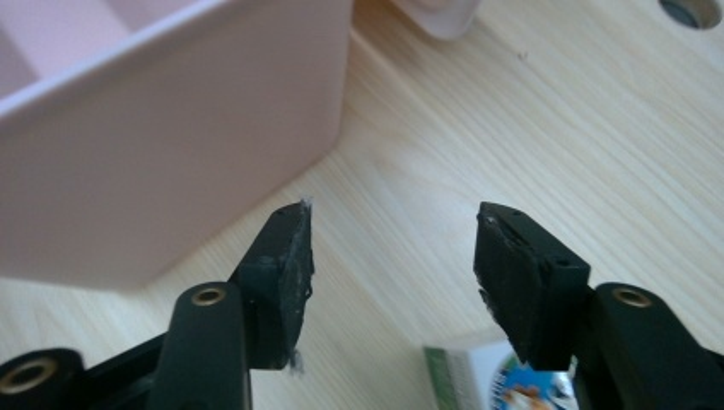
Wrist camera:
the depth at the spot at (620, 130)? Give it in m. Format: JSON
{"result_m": 0.24}

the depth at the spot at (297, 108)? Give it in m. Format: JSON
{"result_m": 0.15}

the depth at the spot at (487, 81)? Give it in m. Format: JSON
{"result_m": 0.24}

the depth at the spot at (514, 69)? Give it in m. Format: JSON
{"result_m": 0.24}

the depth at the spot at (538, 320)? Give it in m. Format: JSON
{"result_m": 0.07}

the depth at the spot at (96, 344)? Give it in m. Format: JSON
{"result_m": 0.17}

